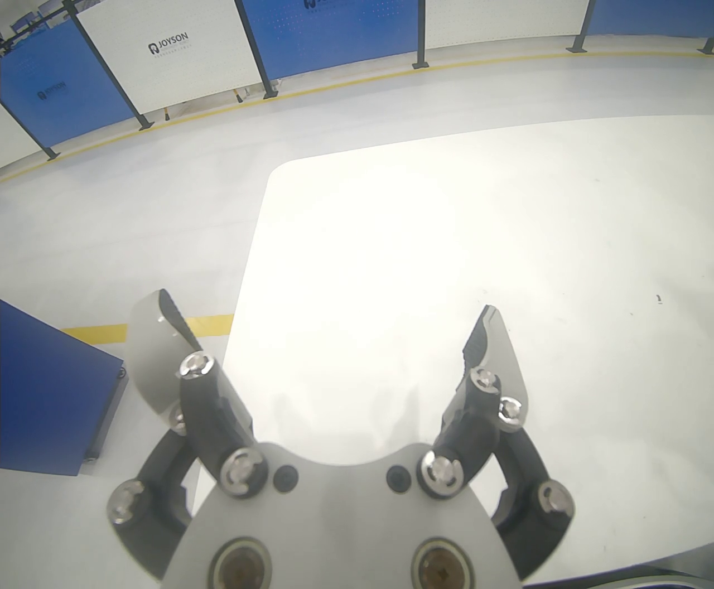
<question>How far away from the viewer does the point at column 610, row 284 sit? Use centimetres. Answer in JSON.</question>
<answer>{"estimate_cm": 27.9}</answer>
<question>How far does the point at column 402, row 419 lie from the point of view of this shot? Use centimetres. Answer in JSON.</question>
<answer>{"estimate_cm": 24.0}</answer>
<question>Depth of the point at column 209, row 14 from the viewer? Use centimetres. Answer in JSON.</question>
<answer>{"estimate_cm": 215.0}</answer>
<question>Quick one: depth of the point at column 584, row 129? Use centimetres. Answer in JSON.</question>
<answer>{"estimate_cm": 44.9}</answer>
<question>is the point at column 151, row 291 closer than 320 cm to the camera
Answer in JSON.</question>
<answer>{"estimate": true}</answer>
